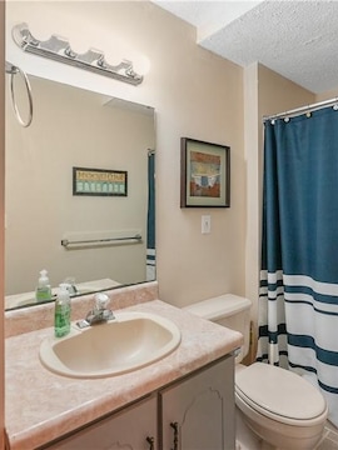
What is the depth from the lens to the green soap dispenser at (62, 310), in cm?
100.8
